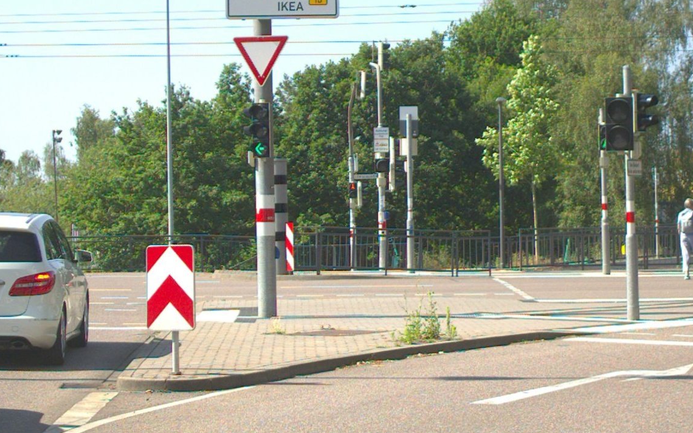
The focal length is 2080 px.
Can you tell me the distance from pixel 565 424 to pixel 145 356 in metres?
7.76

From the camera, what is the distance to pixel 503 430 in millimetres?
14857

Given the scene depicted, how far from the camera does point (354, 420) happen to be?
619 inches

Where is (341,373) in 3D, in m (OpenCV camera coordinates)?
(-0.04, 1.52, 20.38)

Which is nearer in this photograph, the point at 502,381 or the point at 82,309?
the point at 502,381

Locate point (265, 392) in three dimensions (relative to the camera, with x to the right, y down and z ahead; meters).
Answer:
(-0.72, 1.54, 18.32)

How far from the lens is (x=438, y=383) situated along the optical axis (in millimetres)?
19029

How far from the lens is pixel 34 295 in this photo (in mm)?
20274

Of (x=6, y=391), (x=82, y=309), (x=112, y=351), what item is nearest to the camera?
(x=6, y=391)

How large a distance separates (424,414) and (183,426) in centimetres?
203

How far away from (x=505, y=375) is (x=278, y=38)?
11905mm

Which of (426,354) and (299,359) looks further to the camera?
(426,354)

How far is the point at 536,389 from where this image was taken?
60.2 feet

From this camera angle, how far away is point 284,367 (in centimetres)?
1956

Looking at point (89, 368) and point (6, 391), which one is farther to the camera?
point (89, 368)

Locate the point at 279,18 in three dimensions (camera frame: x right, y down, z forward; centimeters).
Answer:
(-98, -288, 3050)

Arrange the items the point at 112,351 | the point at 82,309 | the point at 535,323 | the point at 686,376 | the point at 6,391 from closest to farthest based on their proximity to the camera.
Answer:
the point at 6,391 < the point at 686,376 < the point at 82,309 < the point at 112,351 < the point at 535,323

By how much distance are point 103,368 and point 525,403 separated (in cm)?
518

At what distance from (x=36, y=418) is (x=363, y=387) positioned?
3934 mm

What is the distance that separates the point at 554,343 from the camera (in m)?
24.6

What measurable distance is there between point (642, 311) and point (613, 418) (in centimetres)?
1573

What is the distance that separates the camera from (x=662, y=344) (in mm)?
24253

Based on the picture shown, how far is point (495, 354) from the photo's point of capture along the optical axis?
22.6 meters
